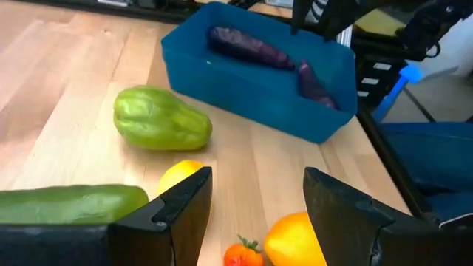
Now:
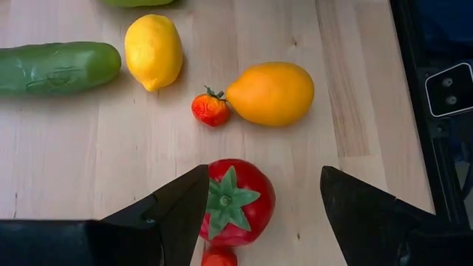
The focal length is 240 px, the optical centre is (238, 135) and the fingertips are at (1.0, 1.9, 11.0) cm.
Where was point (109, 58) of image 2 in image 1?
[138, 201]
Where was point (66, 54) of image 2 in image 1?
[94, 198]
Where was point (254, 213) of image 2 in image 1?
out of view
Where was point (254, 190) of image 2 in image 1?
out of view
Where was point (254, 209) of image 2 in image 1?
out of view
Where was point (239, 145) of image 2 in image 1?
out of view
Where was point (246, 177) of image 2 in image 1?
out of view
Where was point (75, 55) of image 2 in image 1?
[103, 199]
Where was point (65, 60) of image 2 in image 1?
[91, 206]
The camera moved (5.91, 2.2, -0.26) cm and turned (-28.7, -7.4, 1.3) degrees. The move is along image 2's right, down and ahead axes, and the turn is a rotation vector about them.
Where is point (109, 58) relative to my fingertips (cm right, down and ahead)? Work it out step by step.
Match in image 1: (138, 201)
Lens distortion: small
Corrected for the turn = (138, 201) rotated by (28.7, 7.4, -1.3) degrees = (174, 80)
Parallax in x = 174 - 109 = 65 px
Pixels from centre = 174 - 238 = -64 px
Depth = (focal length * move right - pixels from centre * move ahead) / parallax = (240 * 5.91 - (-64) * (-0.26)) / 65 = (1418.4 - 16.64) / 65 = 1401.76 / 65 = 21.6 cm
Right of the camera ≈ -11.8 cm
Down from the camera ≈ -7.0 cm
Offset = (right, down, depth) - fingertips = (-11.8, -7.0, 21.6) - (1.0, 1.9, 11.0) = (-12.8, -8.9, 10.6) cm
Between the fingers? no
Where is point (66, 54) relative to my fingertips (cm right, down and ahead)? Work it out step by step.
Match in image 1: (94, 198)
Lens distortion: small
Corrected for the turn = (94, 198) rotated by (28.7, 7.4, -1.3) degrees = (134, 78)
Parallax in x = 134 - 66 = 68 px
Pixels from centre = 134 - 238 = -104 px
Depth = (focal length * move right - pixels from centre * move ahead) / parallax = (240 * 5.91 - (-104) * (-0.26)) / 68 = (1418.4 - 27.04) / 68 = 1391.36 / 68 = 20.5 cm
Right of the camera ≈ -14.9 cm
Down from the camera ≈ -7.0 cm
Offset = (right, down, depth) - fingertips = (-14.9, -7.0, 20.5) - (1.0, 1.9, 11.0) = (-15.9, -8.9, 9.5) cm
Between the fingers? no
